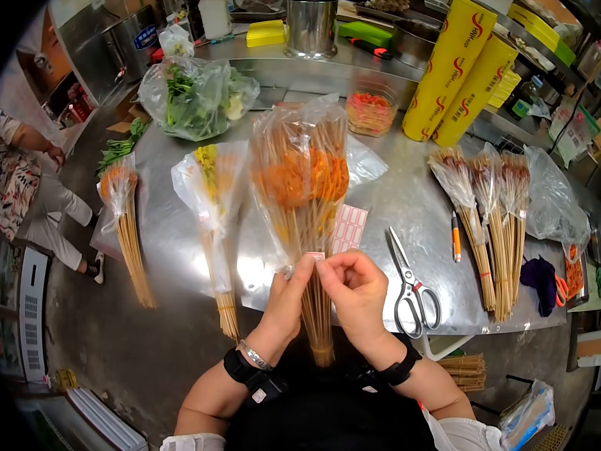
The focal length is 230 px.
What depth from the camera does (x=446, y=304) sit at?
383mm

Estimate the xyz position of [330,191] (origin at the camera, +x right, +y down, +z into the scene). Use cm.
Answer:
(3.0, -3.5, 23.6)

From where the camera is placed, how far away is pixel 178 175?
17.83 inches

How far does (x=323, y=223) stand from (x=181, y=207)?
1.230ft

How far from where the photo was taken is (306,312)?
0.32 metres

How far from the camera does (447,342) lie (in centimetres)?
63.7

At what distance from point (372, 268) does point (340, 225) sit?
0.21m

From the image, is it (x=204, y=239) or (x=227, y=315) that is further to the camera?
(x=204, y=239)

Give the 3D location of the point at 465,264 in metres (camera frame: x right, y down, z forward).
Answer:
(0.363, 0.087, 0.417)

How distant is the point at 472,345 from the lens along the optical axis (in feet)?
2.87

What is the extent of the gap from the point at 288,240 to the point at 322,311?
12.1 cm

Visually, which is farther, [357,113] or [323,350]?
[357,113]

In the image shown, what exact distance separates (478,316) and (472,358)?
446mm

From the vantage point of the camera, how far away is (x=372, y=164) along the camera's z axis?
51.1 centimetres

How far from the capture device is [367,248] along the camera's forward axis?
438mm

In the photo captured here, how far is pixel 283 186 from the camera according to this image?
0.769ft

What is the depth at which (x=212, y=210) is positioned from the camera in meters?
0.42

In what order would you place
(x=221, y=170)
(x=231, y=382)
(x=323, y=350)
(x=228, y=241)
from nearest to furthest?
(x=231, y=382) < (x=323, y=350) < (x=228, y=241) < (x=221, y=170)

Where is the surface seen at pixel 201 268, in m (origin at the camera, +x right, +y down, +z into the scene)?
(-0.194, 0.083, 0.421)

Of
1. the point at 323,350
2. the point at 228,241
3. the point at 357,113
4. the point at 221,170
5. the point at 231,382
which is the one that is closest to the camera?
the point at 231,382

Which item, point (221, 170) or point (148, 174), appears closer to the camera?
point (221, 170)

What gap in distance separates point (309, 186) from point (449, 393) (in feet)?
1.10

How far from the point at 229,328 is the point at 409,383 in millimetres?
289
